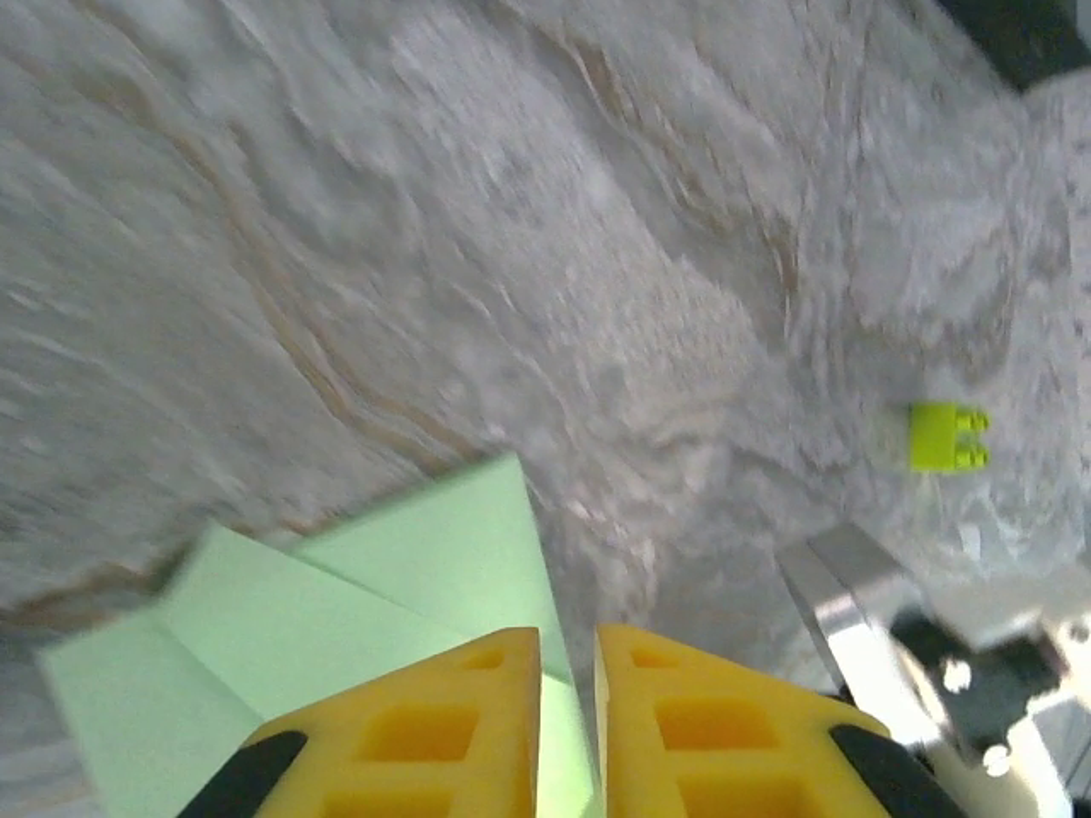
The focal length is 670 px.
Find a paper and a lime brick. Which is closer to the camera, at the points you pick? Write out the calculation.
Paper: at (392, 563), depth ≈ 14.5 cm
Lime brick: at (948, 438), depth ≈ 29.8 cm
Compare the depths: 14.5 < 29.8
Closer to the camera: paper
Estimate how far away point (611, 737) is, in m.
0.06
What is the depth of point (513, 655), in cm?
8.0
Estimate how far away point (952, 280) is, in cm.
34.6
